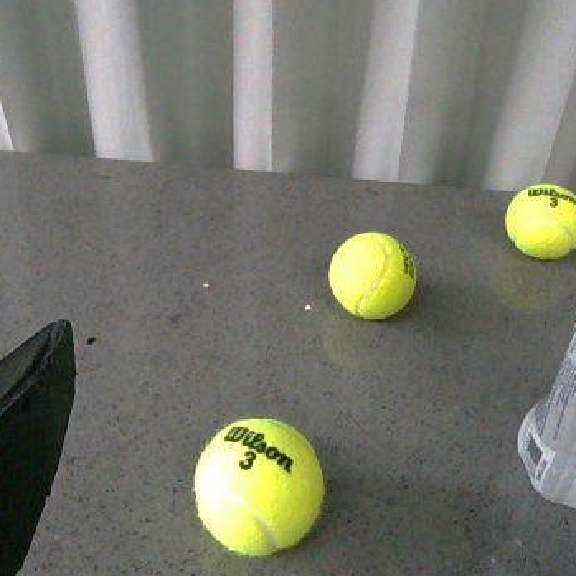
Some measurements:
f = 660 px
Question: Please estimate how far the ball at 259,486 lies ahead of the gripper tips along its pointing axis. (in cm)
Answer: Around 13.6 cm forward.

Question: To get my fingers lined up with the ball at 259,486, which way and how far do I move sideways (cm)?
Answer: 1.8 cm to the left, roughly.

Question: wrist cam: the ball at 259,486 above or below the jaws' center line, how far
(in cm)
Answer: Jog 21.1 cm down.

